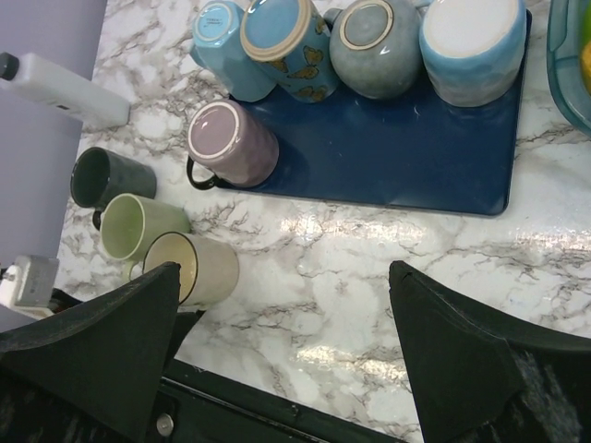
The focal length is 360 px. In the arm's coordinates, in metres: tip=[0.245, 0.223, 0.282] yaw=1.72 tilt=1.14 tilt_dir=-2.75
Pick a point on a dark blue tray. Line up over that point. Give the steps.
Dark blue tray: pixel (416, 151)
Going straight down, the gripper lands at: (410, 288)
Error right in the picture: about 0.018 m
Error up in the picture: about 0.148 m
Picture right, in the arm's axes = (cos(yaw), sin(yaw)) = (cos(1.72), sin(1.72)) = (-0.149, 0.989)
Picture up, in the arm's axes = (-sin(yaw), cos(yaw)) = (-0.989, -0.149)
Move = error right * picture right + error up * picture up = 0.018 * (-0.149, 0.989) + 0.148 * (-0.989, -0.149) = (-0.149, -0.004) m
New position = tip + move = (0.245, 0.223) + (-0.149, -0.004) = (0.096, 0.219) m
Length of the move = sqrt((-0.149)^2 + (-0.004)^2) = 0.149 m
Already lined up (within 0.02 m)? 0.149 >= 0.02, so no
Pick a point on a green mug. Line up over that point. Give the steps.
Green mug: pixel (134, 219)
Going straight down, the gripper lands at: (410, 288)
Error right in the picture: about -0.363 m
Error up in the picture: about 0.104 m
Picture right, in the arm's axes = (cos(yaw), sin(yaw)) = (cos(1.72), sin(1.72)) = (-0.149, 0.989)
Picture up, in the arm's axes = (-sin(yaw), cos(yaw)) = (-0.989, -0.149)
Move = error right * picture right + error up * picture up = -0.363 * (-0.149, 0.989) + 0.104 * (-0.989, -0.149) = (-0.049, -0.375) m
New position = tip + move = (0.245, 0.223) + (-0.049, -0.375) = (0.196, -0.152) m
Length of the move = sqrt((-0.049)^2 + (-0.375)^2) = 0.378 m
Already lined up (within 0.02 m)? 0.378 >= 0.02, so no
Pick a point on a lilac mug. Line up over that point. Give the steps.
Lilac mug: pixel (231, 143)
Going straight down, the gripper lands at: (410, 288)
Error right in the picture: about -0.164 m
Error up in the picture: about 0.160 m
Picture right, in the arm's axes = (cos(yaw), sin(yaw)) = (cos(1.72), sin(1.72)) = (-0.149, 0.989)
Picture up, in the arm's axes = (-sin(yaw), cos(yaw)) = (-0.989, -0.149)
Move = error right * picture right + error up * picture up = -0.164 * (-0.149, 0.989) + 0.160 * (-0.989, -0.149) = (-0.134, -0.186) m
New position = tip + move = (0.245, 0.223) + (-0.134, -0.186) = (0.111, 0.037) m
Length of the move = sqrt((-0.134)^2 + (-0.186)^2) = 0.229 m
Already lined up (within 0.02 m)? 0.229 >= 0.02, so no
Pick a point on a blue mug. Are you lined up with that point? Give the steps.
Blue mug: pixel (216, 51)
Going straight down, the gripper lands at: (410, 288)
Error right in the picture: about -0.167 m
Error up in the picture: about 0.261 m
Picture right, in the arm's axes = (cos(yaw), sin(yaw)) = (cos(1.72), sin(1.72)) = (-0.149, 0.989)
Picture up, in the arm's axes = (-sin(yaw), cos(yaw)) = (-0.989, -0.149)
Move = error right * picture right + error up * picture up = -0.167 * (-0.149, 0.989) + 0.261 * (-0.989, -0.149) = (-0.233, -0.204) m
New position = tip + move = (0.245, 0.223) + (-0.233, -0.204) = (0.012, 0.019) m
Length of the move = sqrt((-0.233)^2 + (-0.204)^2) = 0.310 m
Lined up (within 0.02 m)? 0.310 >= 0.02, so no
